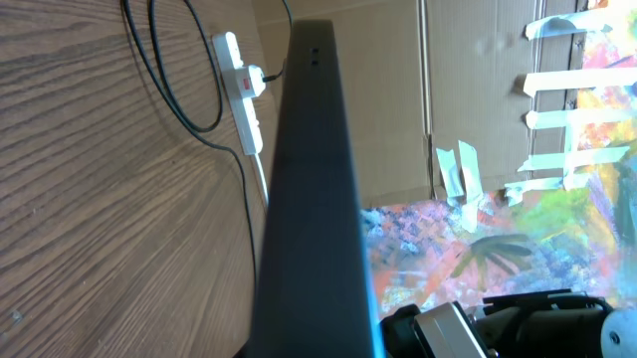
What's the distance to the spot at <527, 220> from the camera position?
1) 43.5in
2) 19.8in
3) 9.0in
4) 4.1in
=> 1) 43.5in
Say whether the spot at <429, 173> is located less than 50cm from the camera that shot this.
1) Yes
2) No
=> 2) No
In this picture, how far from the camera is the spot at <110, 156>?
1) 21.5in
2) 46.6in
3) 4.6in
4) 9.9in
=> 4) 9.9in
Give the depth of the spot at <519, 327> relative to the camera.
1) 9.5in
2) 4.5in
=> 1) 9.5in
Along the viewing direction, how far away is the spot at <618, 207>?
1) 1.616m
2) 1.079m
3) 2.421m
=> 2) 1.079m
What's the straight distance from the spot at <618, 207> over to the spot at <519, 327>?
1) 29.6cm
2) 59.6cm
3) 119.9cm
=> 3) 119.9cm
